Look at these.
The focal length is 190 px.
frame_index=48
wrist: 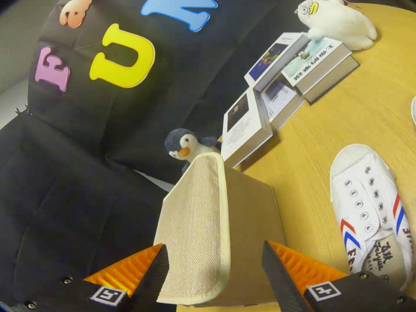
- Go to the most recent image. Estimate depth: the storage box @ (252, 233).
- As far as I can tell, the storage box @ (252, 233) is 24.3 cm from the camera.
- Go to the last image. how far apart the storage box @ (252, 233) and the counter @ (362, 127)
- The direct distance between the storage box @ (252, 233) and the counter @ (362, 127) works out to 26.1 cm.
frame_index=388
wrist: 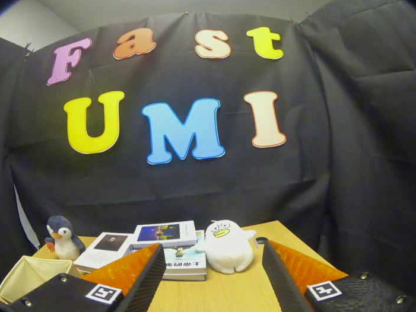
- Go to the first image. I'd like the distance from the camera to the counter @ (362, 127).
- Seen from the camera, the counter @ (362, 127) lies at a depth of 24.1 cm.
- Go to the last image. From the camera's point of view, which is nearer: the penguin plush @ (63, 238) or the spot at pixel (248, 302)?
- For the penguin plush @ (63, 238) versus the spot at pixel (248, 302), closer to the camera is the spot at pixel (248, 302).
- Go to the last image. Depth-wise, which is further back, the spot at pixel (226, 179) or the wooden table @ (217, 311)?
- Comparing the wooden table @ (217, 311) and the spot at pixel (226, 179), the more distant object is the spot at pixel (226, 179).
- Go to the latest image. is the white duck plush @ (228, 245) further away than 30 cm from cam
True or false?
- True
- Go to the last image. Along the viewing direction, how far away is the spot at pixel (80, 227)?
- The spot at pixel (80, 227) lies at roughly 84.5 cm from the camera.
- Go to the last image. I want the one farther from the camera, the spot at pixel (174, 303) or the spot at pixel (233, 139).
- Given the spot at pixel (174, 303) and the spot at pixel (233, 139), the farther one from the lens is the spot at pixel (233, 139).
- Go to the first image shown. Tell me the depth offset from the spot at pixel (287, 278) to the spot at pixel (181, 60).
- Subtracting the depth of the spot at pixel (287, 278) from that of the spot at pixel (181, 60) gives 65.9 cm.
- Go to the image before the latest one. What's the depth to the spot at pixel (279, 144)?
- The spot at pixel (279, 144) sits 44.4 cm from the camera.
